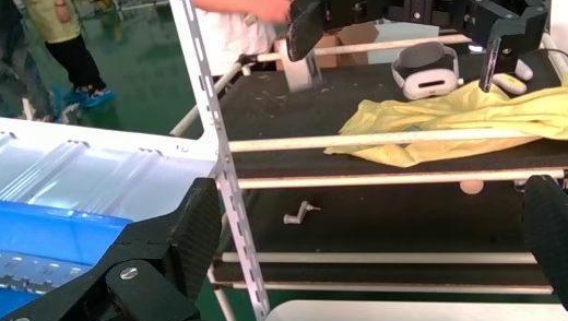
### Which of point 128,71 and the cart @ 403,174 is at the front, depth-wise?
The cart @ 403,174

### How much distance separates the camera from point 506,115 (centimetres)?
107.2 cm

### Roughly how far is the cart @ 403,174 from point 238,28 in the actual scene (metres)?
0.915 m

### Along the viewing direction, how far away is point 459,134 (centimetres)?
103.8 cm

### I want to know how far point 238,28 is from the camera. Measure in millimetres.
1723 mm

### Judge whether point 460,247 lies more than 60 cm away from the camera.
Yes

